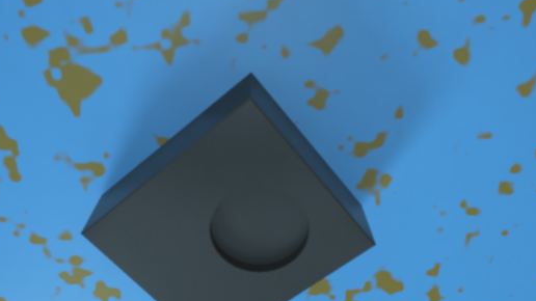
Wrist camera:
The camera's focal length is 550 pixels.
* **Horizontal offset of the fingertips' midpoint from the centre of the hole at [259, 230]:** 0.6 inches
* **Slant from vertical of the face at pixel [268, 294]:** 90 degrees
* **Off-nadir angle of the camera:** 22 degrees
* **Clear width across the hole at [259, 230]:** 1.1 inches
